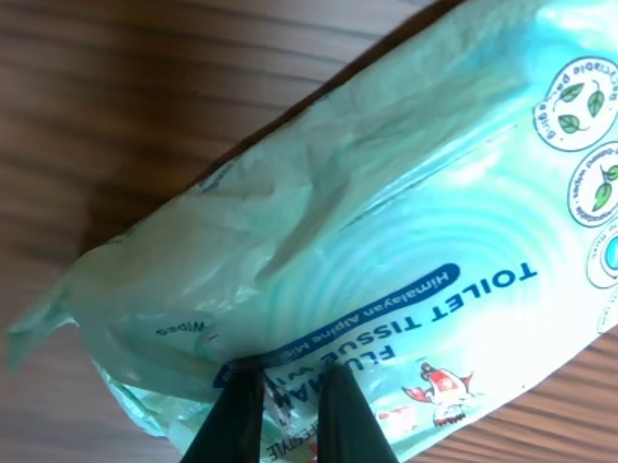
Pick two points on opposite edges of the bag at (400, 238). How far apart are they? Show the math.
Physical span ≈ 7.5 cm
Edge pixels: (313, 107), (507, 400)
Span in pixels = sqrt((507 - 313)^2 + (400 - 107)^2) = 351 px
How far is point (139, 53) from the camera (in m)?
0.091
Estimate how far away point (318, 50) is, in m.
0.093
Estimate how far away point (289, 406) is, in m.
0.097
